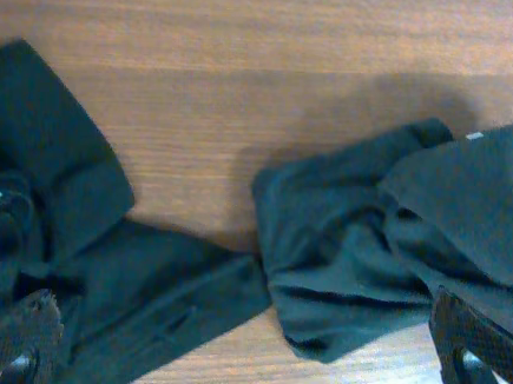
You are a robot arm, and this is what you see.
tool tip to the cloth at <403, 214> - 0.233 m.
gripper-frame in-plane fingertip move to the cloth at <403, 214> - 0.120 m to the right, then 0.087 m down.
